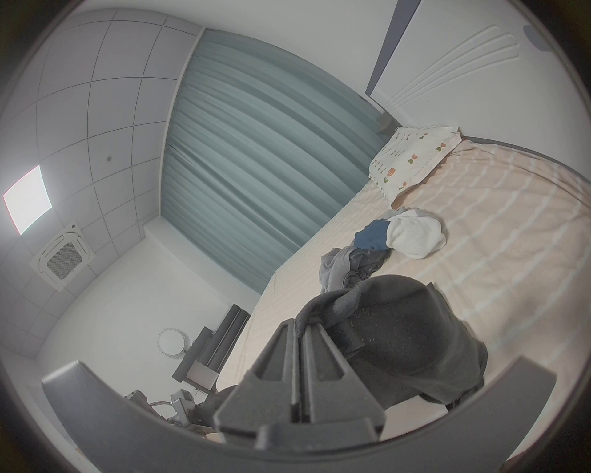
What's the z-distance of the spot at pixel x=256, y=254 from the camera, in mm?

2498 mm

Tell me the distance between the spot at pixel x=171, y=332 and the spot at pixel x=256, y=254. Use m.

2.096 m

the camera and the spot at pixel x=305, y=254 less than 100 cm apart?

no

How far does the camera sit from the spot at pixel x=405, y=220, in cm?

37.9 cm

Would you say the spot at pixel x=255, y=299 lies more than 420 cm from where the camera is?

no

